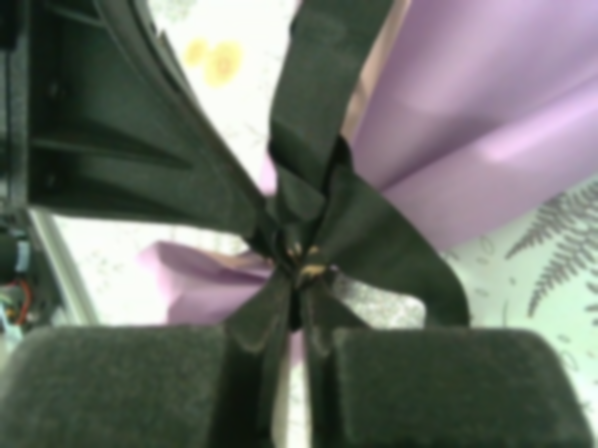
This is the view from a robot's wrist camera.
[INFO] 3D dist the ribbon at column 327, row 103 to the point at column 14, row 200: 105mm
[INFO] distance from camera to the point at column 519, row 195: 152mm
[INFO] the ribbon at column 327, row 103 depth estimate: 113mm
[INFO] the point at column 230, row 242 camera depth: 272mm
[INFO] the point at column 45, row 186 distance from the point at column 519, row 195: 180mm
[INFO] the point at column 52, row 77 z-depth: 112mm
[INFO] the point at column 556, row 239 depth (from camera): 168mm
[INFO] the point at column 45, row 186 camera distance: 123mm
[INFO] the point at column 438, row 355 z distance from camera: 33mm
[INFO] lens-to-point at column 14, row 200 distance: 117mm
